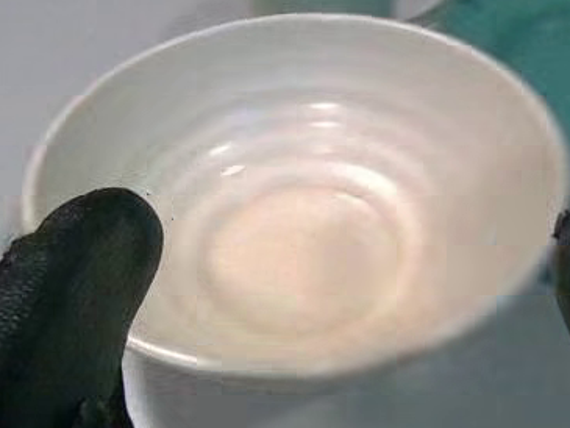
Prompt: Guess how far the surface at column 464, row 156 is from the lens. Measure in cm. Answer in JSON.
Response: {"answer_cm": 21.9}

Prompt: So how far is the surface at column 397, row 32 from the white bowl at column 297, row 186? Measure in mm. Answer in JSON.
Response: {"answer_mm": 71}

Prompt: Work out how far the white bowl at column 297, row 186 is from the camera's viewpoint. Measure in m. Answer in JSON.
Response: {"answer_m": 0.249}

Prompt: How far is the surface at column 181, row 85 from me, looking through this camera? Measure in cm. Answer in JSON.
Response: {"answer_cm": 23.7}

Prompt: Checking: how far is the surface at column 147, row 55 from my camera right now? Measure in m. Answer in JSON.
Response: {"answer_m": 0.228}

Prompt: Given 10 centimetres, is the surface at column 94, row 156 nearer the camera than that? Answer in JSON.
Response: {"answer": false}

